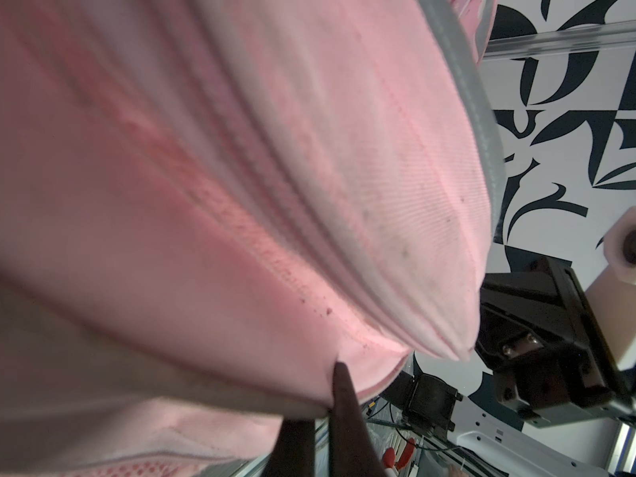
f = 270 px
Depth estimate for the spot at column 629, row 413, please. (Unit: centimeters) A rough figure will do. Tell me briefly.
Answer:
The range from the camera to the spot at column 629, row 413 is 16 cm.
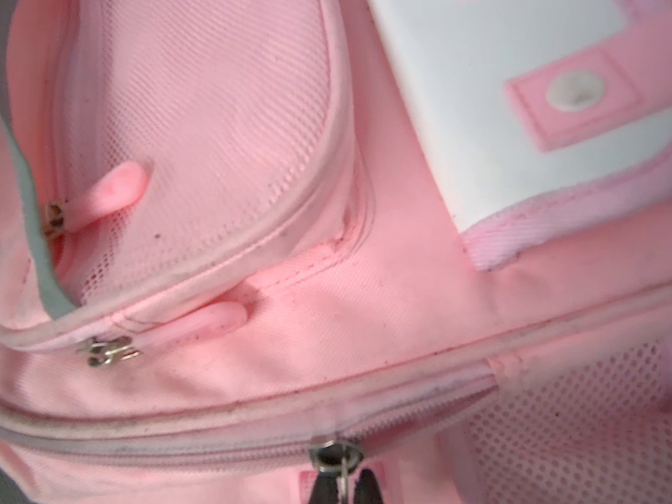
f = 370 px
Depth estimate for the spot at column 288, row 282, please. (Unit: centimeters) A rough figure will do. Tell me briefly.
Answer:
The range from the camera to the spot at column 288, row 282 is 10 cm.
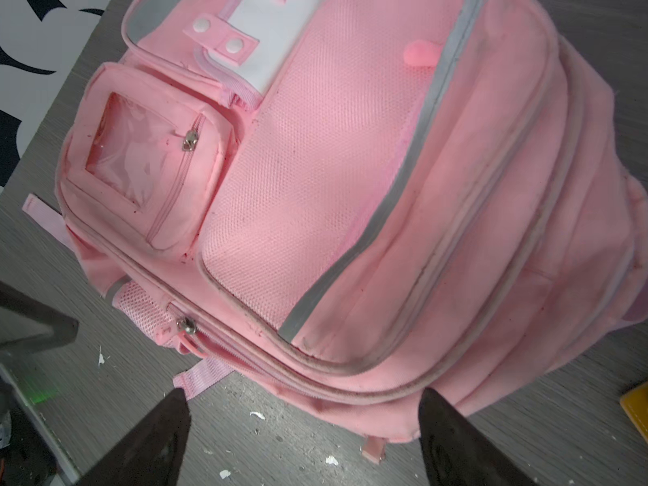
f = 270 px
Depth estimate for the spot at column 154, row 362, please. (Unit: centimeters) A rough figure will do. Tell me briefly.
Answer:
The range from the camera to the spot at column 154, row 362 is 29 cm.
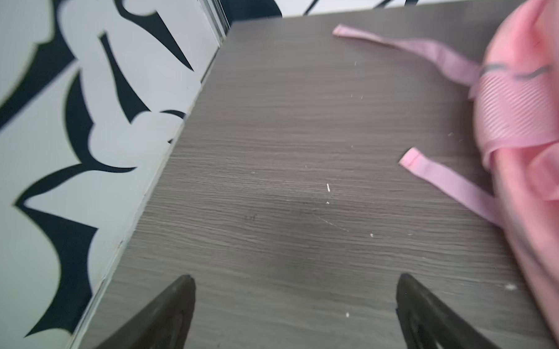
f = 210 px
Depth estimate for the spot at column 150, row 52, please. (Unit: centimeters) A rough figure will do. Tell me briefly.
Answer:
The range from the camera to the spot at column 150, row 52 is 37 cm.
